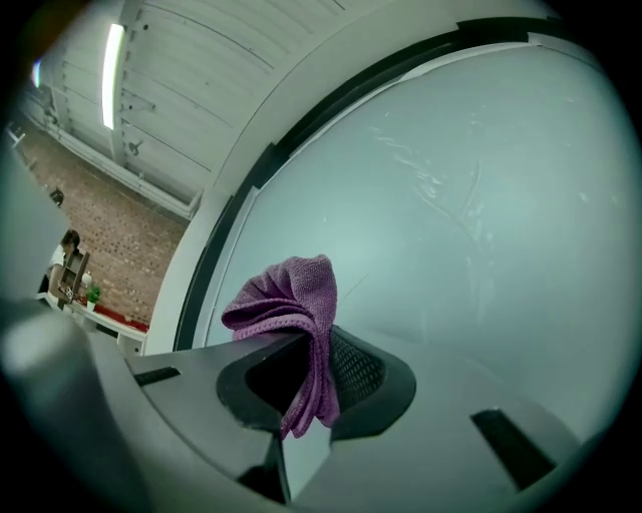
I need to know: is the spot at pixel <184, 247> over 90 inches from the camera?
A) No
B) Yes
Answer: A)
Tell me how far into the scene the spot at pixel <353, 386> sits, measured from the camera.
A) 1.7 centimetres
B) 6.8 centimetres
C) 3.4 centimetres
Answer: B)
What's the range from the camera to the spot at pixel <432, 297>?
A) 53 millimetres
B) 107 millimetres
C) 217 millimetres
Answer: B)
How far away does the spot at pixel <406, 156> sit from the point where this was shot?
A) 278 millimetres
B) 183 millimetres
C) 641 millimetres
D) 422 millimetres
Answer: B)
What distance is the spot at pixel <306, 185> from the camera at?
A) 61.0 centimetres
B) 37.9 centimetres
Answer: B)
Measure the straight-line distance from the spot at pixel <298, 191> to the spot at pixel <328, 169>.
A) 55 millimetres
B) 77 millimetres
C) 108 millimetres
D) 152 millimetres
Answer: C)
